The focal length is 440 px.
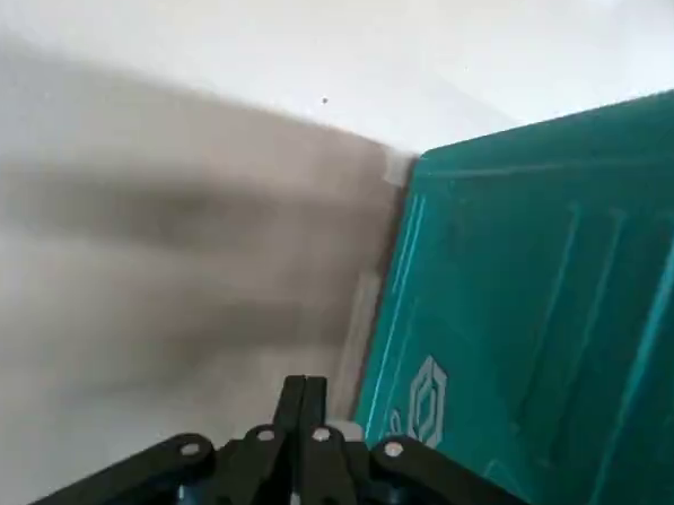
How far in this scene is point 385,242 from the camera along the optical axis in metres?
0.323

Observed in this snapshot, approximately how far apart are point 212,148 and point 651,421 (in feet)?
0.689

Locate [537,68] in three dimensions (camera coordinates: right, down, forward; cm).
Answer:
(18.0, -16.5, 39.5)

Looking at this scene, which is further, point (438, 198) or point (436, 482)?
point (438, 198)

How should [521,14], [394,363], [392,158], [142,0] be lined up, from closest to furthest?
1. [142,0]
2. [394,363]
3. [392,158]
4. [521,14]

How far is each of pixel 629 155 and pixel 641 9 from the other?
51.7 cm

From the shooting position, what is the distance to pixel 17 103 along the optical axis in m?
0.176

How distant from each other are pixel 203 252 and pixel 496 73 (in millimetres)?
278

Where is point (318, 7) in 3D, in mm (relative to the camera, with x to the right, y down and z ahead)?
(-10, -139, 249)

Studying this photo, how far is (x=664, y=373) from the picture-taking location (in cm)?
9.6

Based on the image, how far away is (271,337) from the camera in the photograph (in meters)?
0.281

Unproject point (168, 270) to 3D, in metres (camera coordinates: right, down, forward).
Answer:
(-0.089, 0.010, 0.230)

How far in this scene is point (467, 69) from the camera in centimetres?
33.7

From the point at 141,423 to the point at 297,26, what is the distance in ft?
0.778

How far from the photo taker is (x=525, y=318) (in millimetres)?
143

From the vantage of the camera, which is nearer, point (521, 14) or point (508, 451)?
point (508, 451)

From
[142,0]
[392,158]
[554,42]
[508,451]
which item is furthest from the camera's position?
[554,42]

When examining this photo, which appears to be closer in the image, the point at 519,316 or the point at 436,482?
the point at 436,482

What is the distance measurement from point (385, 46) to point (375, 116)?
44 millimetres

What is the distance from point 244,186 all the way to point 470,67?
209 mm

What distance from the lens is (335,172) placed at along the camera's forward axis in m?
0.282

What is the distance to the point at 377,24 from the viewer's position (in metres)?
0.276

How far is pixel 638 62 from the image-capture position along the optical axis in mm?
516
